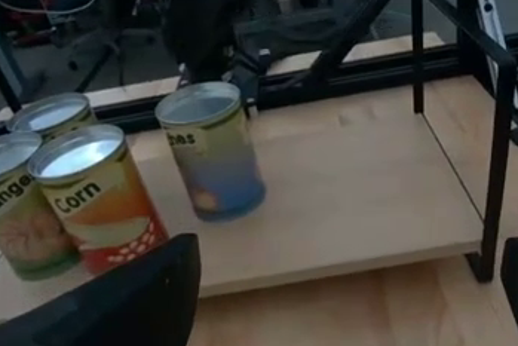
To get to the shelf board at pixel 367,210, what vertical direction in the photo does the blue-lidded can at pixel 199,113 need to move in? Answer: down
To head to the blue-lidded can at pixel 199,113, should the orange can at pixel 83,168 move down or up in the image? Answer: up
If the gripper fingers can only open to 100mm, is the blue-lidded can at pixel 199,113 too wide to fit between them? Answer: No.
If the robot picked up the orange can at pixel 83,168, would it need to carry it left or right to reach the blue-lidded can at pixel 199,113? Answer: right
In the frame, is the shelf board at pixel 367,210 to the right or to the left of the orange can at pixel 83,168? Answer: right
